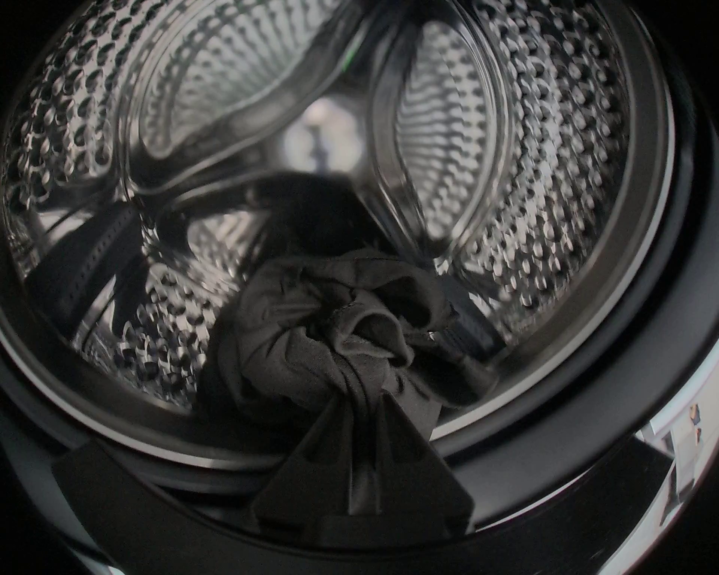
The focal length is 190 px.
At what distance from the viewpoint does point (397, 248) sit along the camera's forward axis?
266mm

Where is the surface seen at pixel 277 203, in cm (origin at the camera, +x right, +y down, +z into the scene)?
(-9.1, -9.3, 19.9)

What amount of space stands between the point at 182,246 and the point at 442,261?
39.1 cm

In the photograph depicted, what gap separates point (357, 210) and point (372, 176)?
4.4cm

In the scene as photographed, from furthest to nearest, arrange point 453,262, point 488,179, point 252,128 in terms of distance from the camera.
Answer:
point 453,262, point 488,179, point 252,128

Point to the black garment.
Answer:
(322, 329)

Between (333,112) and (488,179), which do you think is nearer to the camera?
(333,112)

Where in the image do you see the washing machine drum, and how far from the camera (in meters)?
[525, 187], 0.194 meters

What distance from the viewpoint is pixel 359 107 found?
147mm

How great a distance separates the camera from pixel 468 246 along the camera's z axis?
0.927ft

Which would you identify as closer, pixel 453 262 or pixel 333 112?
pixel 333 112

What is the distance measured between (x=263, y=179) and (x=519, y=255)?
12.51 inches

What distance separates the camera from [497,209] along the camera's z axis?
23.7cm

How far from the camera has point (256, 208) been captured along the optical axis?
7.83 inches

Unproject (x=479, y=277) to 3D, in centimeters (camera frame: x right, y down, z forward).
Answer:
(17.9, -1.3, 26.2)

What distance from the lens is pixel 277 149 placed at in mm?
158

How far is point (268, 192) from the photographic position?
188mm

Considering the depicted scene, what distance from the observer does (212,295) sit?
0.790 feet

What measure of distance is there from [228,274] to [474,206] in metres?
0.39
